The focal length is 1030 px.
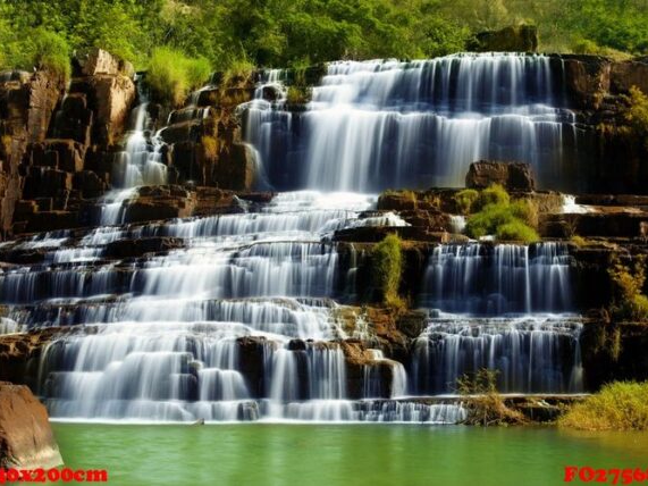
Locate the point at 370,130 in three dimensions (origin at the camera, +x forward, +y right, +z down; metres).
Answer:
(38.23, 1.72, -4.18)

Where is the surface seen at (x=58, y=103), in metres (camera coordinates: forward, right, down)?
(41.17, -10.60, -5.55)

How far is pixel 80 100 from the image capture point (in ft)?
134

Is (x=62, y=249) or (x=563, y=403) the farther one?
(x=62, y=249)

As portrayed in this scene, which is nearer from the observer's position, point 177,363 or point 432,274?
point 177,363

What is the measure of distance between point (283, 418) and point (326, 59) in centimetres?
3185

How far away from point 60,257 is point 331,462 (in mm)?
18334

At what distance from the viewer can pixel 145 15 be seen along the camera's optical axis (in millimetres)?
54236

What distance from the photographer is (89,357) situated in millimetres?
22475

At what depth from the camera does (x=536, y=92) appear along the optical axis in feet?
129

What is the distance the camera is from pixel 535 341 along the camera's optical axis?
2248 centimetres

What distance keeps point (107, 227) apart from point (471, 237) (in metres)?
11.6

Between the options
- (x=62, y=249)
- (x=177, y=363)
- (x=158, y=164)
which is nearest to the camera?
(x=177, y=363)

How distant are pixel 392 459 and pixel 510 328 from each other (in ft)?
28.6

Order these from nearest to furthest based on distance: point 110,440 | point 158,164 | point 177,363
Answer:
1. point 110,440
2. point 177,363
3. point 158,164

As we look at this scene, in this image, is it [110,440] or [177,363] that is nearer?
[110,440]

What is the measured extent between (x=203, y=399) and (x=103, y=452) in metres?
6.06

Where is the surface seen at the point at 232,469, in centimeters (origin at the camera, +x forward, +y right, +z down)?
(1391, -124, 305)

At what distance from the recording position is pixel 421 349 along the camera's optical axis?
2281 centimetres

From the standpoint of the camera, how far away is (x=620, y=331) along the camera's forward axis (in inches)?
880

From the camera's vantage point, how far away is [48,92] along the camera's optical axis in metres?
40.8

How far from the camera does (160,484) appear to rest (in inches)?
494

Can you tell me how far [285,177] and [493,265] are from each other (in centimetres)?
1446
